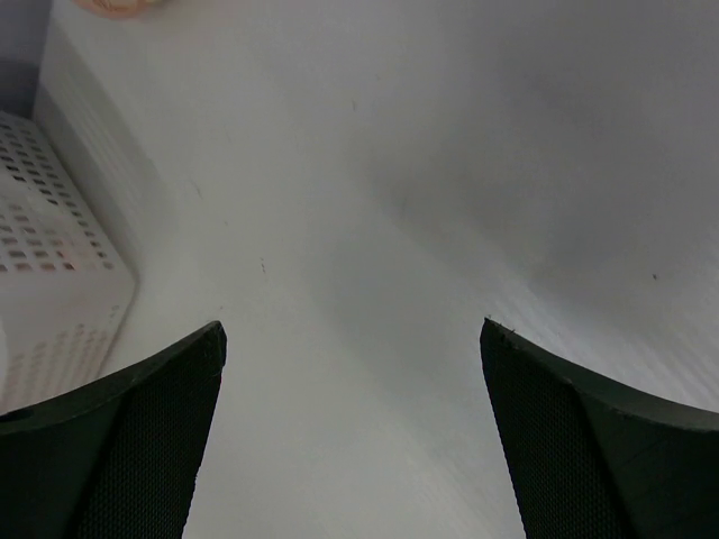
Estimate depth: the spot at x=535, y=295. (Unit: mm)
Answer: 168 mm.
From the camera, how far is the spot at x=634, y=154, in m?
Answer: 0.142 m.
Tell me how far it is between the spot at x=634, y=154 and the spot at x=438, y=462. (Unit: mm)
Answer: 154 mm.
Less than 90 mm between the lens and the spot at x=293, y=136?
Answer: No.
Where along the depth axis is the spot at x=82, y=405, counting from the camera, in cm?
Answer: 8.1 cm.
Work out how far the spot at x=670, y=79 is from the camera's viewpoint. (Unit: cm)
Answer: 13.3 cm.
